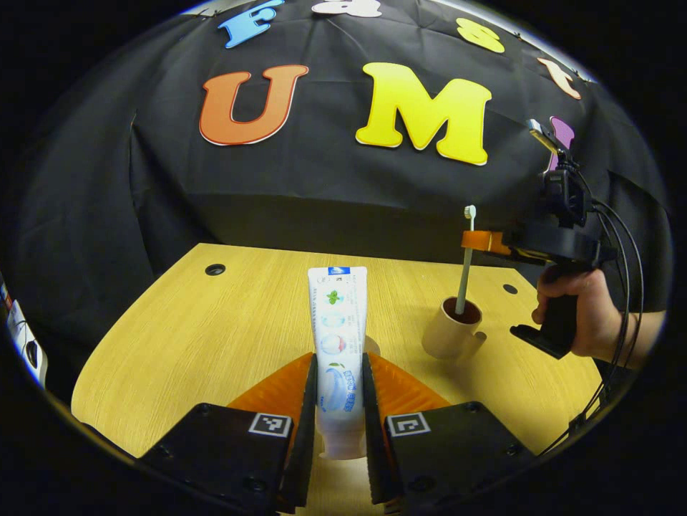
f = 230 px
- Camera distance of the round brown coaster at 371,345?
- 32.2 cm
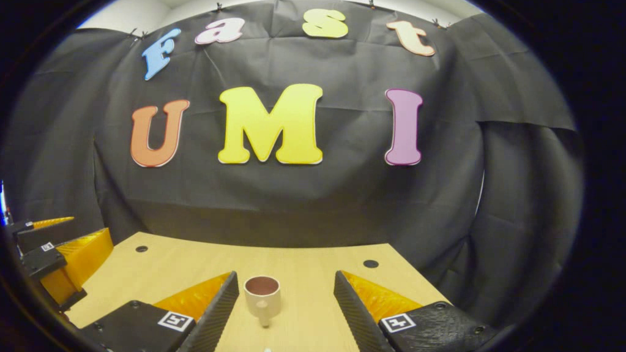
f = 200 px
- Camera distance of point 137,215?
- 57.5 cm
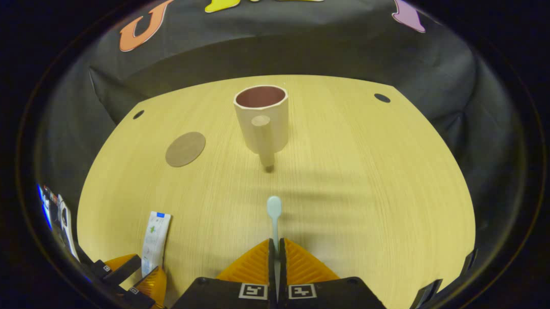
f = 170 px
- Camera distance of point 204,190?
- 23.6 cm
